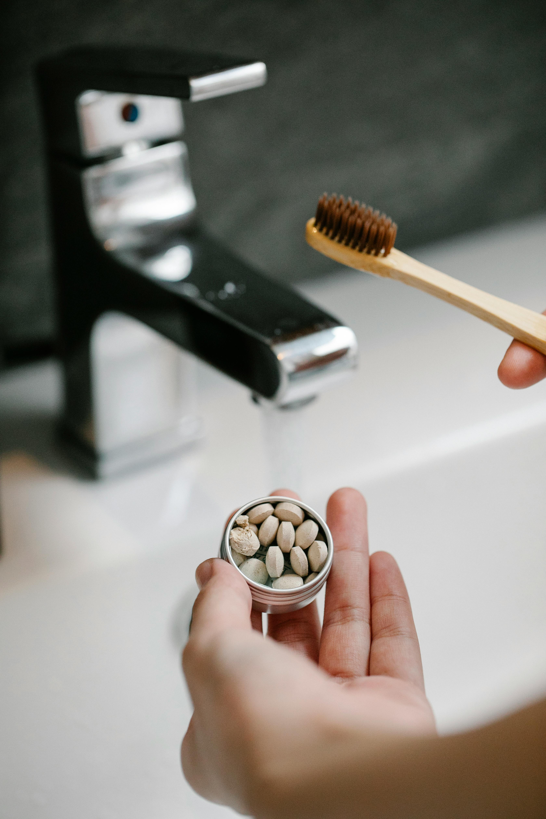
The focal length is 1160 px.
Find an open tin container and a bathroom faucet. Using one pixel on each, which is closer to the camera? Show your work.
Open tin container: pixel (281, 595), depth ≈ 37.3 cm
Bathroom faucet: pixel (157, 260), depth ≈ 47.6 cm
Depths: 37.3 < 47.6
Closer to the camera: open tin container
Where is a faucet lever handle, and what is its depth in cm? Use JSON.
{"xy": [131, 80], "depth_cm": 42.1}
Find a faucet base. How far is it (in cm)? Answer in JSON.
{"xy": [133, 450], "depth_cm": 53.6}
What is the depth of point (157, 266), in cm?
47.1
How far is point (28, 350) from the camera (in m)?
0.570
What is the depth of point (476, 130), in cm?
65.6
